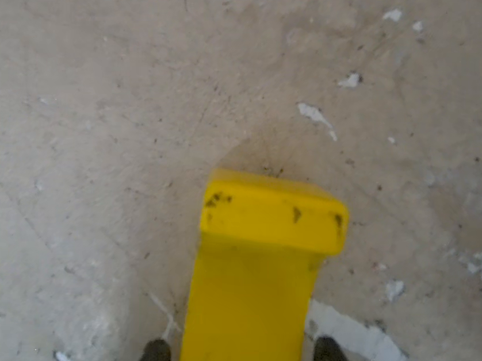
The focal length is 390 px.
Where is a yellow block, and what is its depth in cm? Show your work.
Pixel: (272, 225)
Opposite edges: (184, 328), (301, 347)
Span in pixels = sqrt((301 - 184)^2 + (347 - 328)^2) = 119 px
True span ≈ 2.4 cm
Depth = focal length * true span / span in pixels = 390 * 2.4 / 119 = 7.9 cm
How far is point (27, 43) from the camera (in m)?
0.098
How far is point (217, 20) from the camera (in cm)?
10.1
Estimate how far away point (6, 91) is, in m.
0.098
